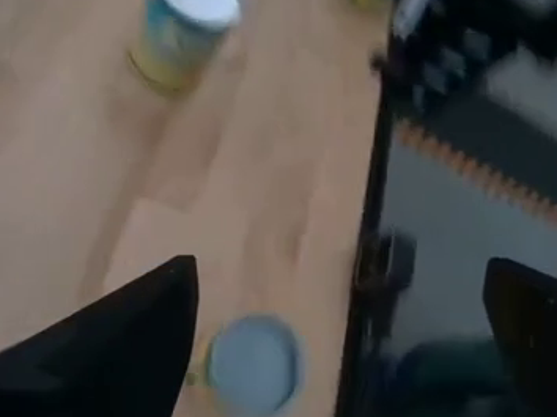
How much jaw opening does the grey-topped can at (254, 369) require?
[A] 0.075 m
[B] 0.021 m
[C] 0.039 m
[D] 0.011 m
A
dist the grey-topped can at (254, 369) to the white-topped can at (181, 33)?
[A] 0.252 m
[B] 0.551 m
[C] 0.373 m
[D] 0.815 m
A
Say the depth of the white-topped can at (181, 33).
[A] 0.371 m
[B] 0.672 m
A
